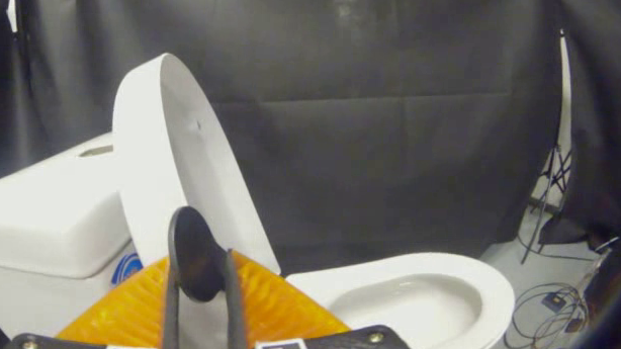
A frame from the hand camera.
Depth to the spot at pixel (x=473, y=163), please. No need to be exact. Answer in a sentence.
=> I'd estimate 84 centimetres.
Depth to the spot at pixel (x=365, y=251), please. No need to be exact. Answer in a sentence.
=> I'd estimate 87 centimetres.
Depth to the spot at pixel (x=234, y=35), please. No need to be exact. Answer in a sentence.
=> I'd estimate 59 centimetres.
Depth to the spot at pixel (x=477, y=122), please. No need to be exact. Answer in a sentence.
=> I'd estimate 80 centimetres.
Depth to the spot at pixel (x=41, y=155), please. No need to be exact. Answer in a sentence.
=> I'd estimate 50 centimetres.
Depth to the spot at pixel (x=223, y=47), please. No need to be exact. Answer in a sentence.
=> I'd estimate 59 centimetres.
